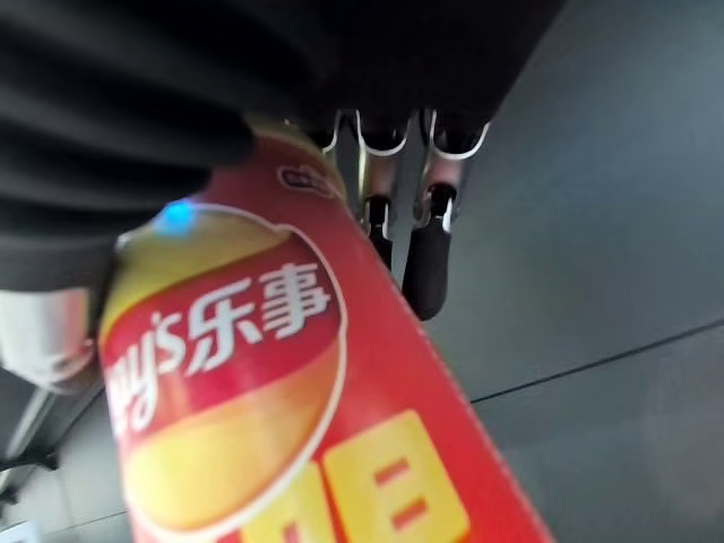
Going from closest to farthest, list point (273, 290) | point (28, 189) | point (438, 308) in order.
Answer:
point (28, 189), point (273, 290), point (438, 308)

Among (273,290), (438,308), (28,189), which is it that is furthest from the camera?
(438,308)

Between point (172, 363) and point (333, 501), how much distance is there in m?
0.037

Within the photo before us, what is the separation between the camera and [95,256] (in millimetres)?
68

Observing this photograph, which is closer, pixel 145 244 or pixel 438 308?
pixel 145 244

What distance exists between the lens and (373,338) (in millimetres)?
67

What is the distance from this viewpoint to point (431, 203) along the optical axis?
120mm

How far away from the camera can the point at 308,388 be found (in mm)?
61

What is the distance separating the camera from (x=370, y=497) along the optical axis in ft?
0.178

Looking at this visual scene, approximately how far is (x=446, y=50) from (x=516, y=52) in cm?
1.4

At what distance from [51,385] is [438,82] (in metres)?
0.106

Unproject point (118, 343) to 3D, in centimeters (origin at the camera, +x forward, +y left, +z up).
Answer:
(7.2, 4.6, -1.1)

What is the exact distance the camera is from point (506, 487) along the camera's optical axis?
0.199 feet

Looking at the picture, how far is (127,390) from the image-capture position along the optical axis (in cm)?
6.9

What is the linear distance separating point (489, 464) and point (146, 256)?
76 mm

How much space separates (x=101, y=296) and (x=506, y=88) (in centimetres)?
9.4

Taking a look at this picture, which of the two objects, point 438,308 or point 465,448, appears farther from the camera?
point 438,308

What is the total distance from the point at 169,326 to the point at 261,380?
0.022 meters

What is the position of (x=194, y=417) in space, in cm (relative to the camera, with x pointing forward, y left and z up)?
(6.1, 2.6, -2.2)

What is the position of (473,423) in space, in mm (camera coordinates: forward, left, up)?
(66, -24, -25)

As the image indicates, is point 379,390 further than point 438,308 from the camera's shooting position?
No

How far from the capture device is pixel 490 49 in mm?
61

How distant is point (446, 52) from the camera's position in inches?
2.36
